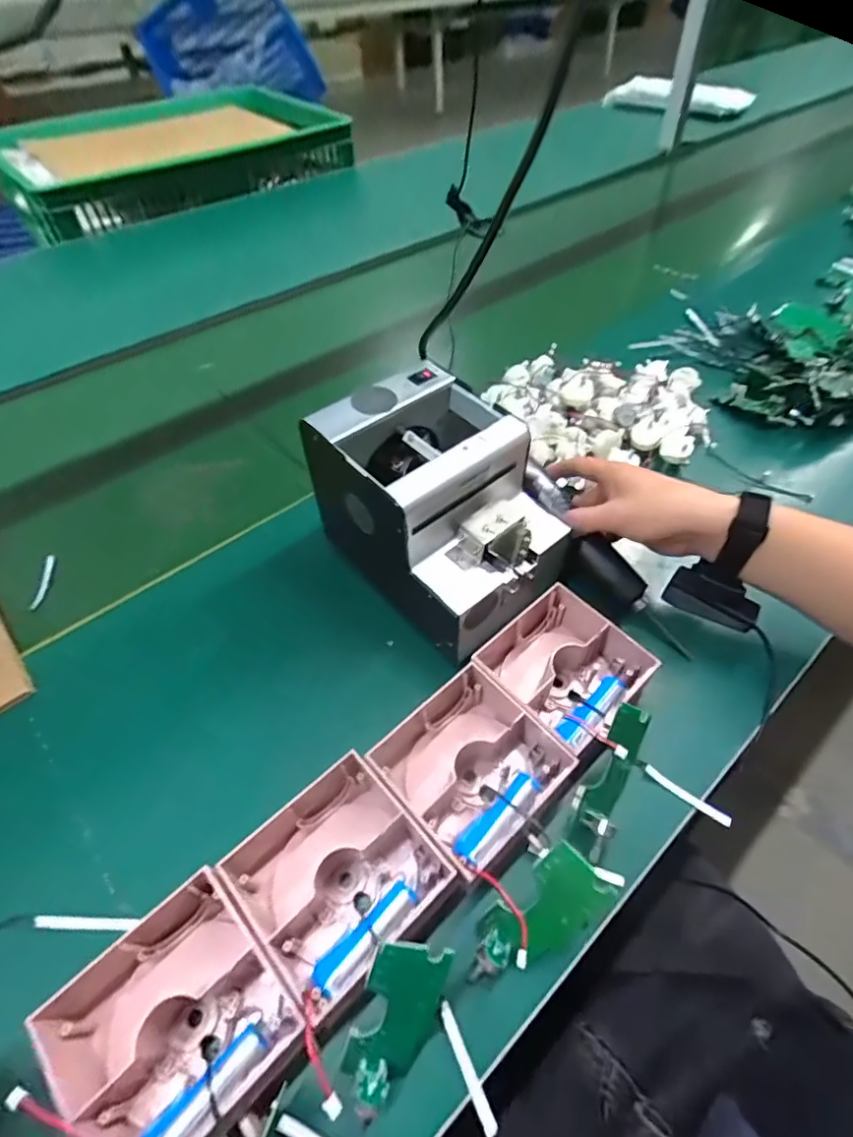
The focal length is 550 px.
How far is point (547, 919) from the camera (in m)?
0.309
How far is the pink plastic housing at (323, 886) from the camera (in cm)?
33.8
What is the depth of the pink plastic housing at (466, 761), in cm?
38.0
